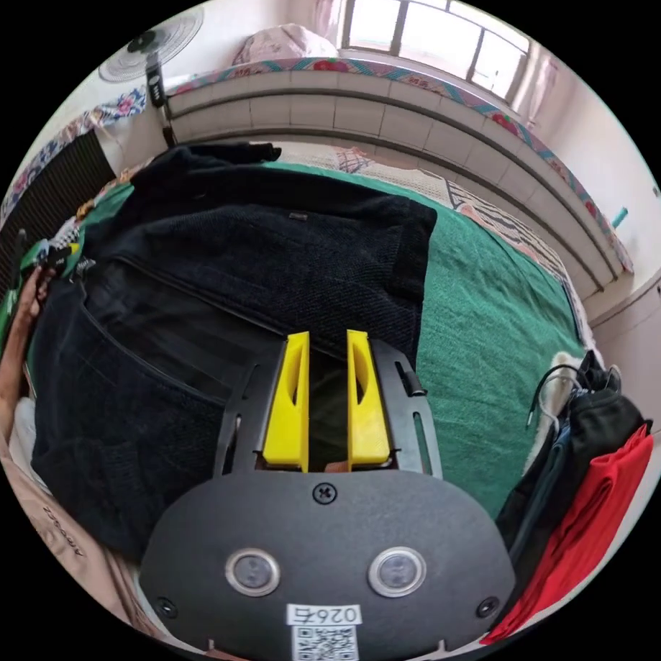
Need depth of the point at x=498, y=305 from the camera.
About 10.3 in
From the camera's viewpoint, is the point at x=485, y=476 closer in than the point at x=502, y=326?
Yes
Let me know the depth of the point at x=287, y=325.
About 7.6 in
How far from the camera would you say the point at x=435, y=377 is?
About 8.1 in
